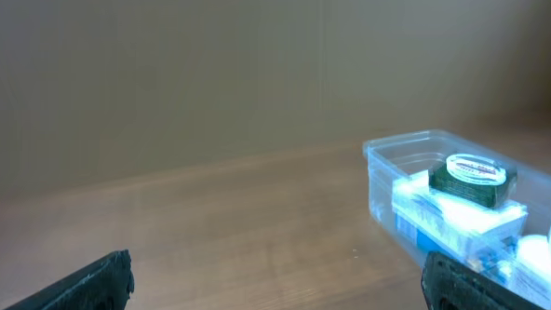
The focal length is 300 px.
point (88, 168) depth:
566 mm.
distance camera to point (373, 180):
397 mm.
camera range to point (420, 60):
648 mm.
est. distance point (272, 66) to point (154, 222):
343 mm.
depth to point (164, 45):
512 mm.
point (272, 66) depth value:
574 mm.
point (449, 6) vs point (154, 222) depth delta:
153 mm.
distance from point (420, 60) to point (88, 168):
705 mm.
